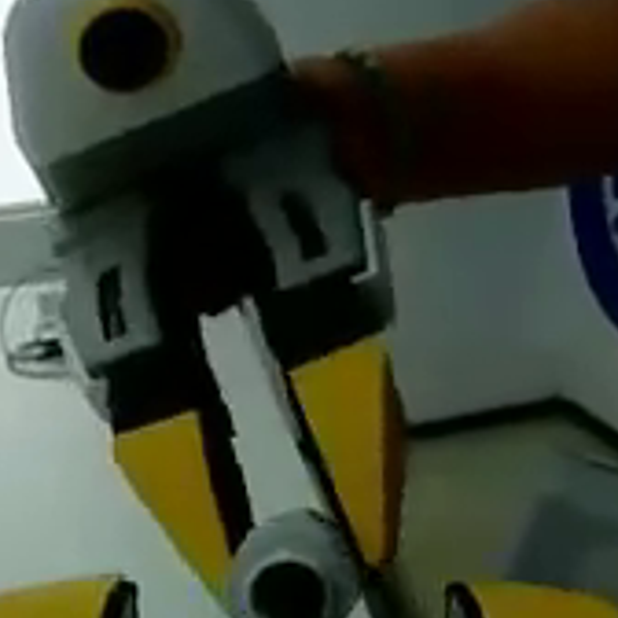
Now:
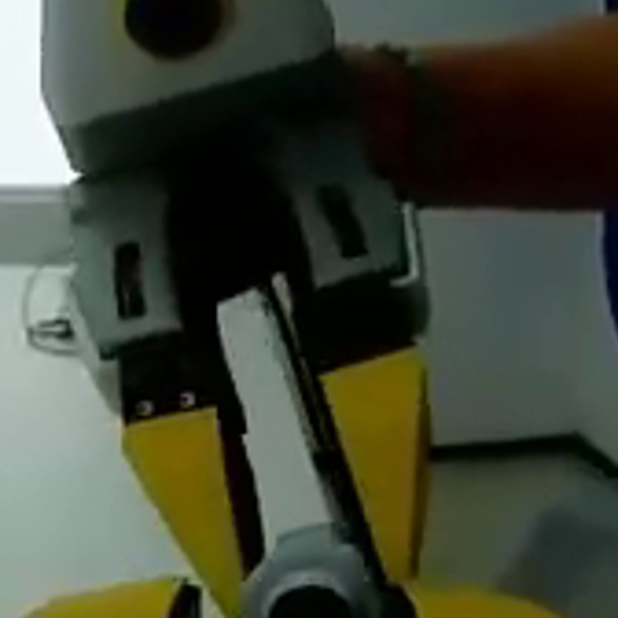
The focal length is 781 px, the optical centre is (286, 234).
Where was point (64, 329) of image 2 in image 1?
[47, 350]
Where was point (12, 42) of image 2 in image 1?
out of view
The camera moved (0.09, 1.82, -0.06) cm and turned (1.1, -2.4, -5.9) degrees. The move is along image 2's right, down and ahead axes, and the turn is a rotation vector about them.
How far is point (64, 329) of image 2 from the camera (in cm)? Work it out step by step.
Match in image 1: (47, 350)
Lens distortion: too large to triangulate
Depth ≈ 124.5 cm
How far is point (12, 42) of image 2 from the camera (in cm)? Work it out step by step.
Match in image 1: out of view, so can't triangulate
Depth ≈ 231.5 cm
